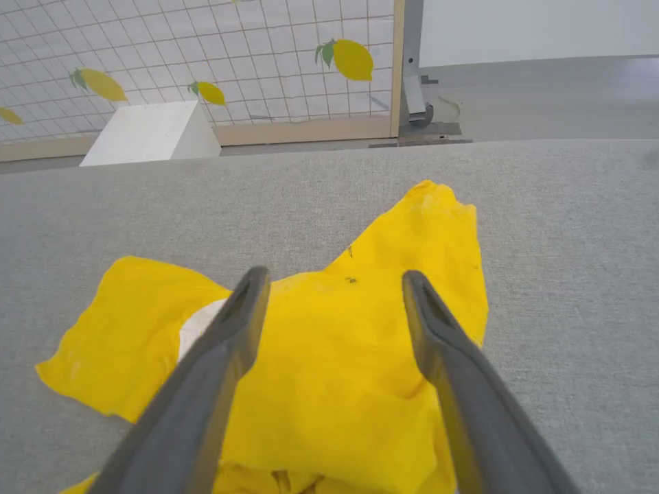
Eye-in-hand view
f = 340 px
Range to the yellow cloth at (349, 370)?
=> approximately 5.7 inches
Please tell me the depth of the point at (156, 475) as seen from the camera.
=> approximately 2.0 inches
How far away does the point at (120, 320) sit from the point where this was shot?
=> approximately 8.4 inches
